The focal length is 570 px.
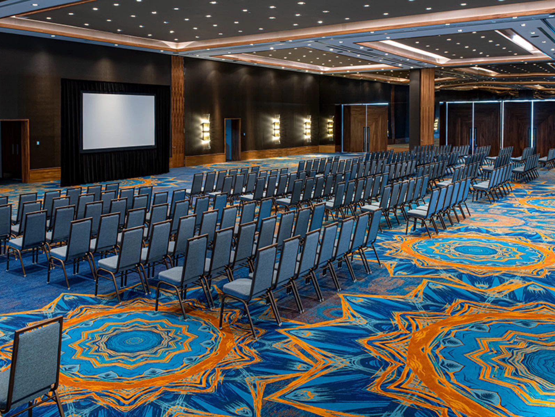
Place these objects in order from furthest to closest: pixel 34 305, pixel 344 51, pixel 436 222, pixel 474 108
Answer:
pixel 474 108 > pixel 344 51 > pixel 436 222 > pixel 34 305

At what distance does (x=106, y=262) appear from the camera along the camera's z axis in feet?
19.4

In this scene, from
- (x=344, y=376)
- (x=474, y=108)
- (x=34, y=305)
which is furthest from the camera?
(x=474, y=108)

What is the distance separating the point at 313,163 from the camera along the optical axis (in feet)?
51.2

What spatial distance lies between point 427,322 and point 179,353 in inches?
92.0

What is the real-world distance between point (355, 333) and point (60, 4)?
389 inches

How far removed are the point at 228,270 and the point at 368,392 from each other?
98.9 inches

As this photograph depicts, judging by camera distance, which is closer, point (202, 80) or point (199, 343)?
point (199, 343)

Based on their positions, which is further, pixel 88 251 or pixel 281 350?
pixel 88 251

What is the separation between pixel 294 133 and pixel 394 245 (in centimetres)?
2061

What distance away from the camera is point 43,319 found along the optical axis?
5.30 metres

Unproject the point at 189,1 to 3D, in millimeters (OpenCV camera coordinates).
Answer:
(-1943, -4537, 12358)

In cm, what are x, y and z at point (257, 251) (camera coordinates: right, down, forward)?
(-18, 39, 516)

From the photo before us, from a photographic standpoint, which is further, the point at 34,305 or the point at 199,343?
the point at 34,305

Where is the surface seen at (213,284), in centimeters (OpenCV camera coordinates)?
(-73, 87, 649)

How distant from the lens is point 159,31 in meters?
16.5

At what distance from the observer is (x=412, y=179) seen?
10.7 m

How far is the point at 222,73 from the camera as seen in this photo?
77.0ft

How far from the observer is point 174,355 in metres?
4.47

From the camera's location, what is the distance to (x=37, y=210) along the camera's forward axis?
804cm

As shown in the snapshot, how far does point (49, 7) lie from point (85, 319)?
9.14 meters

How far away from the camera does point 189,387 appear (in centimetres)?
391

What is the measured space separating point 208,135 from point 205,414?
65.7ft
